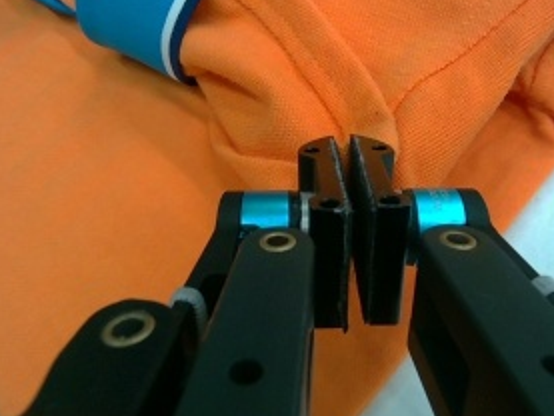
Tell me: the spot at (235, 325) or the spot at (339, 177), which is nearer the camera?
1) the spot at (339, 177)
2) the spot at (235, 325)
-> 2) the spot at (235, 325)
Quick one: depth of the spot at (519, 411)?
1) 0.092m
2) 0.190m
3) 0.390m
4) 0.045m
-> 4) 0.045m
I need to know which is nearer the camera, the spot at (509, 105) or the spot at (321, 231).
1) the spot at (321, 231)
2) the spot at (509, 105)
-> 1) the spot at (321, 231)
Depth to the spot at (17, 255), please.
1) 0.152m
2) 0.214m
-> 1) 0.152m
